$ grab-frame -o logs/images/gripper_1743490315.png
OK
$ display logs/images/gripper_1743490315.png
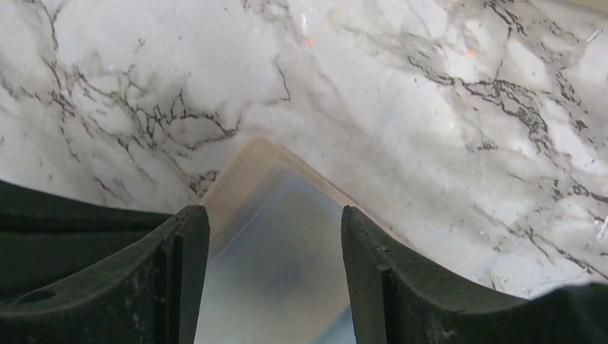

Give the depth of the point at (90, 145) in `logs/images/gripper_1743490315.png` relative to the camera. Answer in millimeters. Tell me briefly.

Maybe 188mm.

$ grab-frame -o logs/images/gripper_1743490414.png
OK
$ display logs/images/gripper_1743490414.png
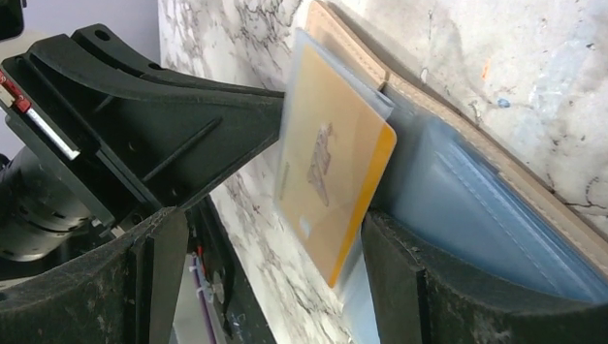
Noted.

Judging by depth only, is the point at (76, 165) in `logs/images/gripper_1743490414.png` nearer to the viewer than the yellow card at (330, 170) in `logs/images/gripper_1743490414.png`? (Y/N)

N.

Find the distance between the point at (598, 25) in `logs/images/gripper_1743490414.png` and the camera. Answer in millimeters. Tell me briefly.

Approximately 81mm.

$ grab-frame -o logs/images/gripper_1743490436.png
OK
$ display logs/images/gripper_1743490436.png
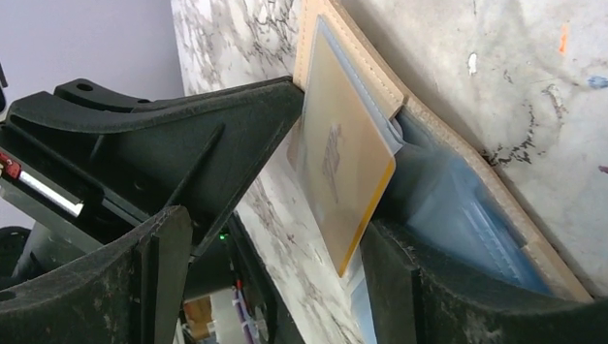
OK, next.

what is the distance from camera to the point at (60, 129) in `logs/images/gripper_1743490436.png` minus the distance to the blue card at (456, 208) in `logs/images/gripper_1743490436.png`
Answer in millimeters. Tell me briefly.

by 63mm

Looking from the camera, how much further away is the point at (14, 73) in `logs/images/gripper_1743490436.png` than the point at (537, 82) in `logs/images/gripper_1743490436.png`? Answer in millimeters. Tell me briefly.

That's about 428mm.

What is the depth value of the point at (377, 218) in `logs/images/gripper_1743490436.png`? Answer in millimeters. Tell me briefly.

130mm, roughly.

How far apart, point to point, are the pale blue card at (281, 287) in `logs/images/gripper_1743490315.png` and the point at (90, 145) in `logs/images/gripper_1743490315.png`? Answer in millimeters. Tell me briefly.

Around 108mm.

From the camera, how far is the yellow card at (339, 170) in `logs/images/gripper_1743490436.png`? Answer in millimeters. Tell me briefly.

Around 143mm.

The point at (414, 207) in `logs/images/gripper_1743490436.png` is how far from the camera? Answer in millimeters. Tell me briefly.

That's 119mm.

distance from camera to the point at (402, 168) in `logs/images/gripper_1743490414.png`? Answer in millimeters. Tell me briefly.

Around 132mm.

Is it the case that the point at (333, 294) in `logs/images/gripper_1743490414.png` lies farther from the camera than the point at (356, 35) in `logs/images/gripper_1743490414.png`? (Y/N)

Y.

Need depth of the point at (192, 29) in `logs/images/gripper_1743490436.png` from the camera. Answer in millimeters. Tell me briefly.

Around 401mm.

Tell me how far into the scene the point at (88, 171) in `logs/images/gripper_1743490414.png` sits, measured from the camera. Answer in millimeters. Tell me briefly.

Estimated at 197mm.

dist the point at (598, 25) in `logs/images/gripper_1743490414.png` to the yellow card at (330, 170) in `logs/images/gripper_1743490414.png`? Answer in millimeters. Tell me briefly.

95mm or so.

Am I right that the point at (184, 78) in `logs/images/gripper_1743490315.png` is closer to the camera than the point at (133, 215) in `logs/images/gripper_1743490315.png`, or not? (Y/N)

N.

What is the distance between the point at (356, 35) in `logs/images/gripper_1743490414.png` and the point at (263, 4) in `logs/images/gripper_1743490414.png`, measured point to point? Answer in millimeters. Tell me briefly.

About 92mm, straight-line.

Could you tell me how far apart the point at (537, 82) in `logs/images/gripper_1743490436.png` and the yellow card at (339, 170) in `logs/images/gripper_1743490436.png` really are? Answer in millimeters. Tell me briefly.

71mm or so.

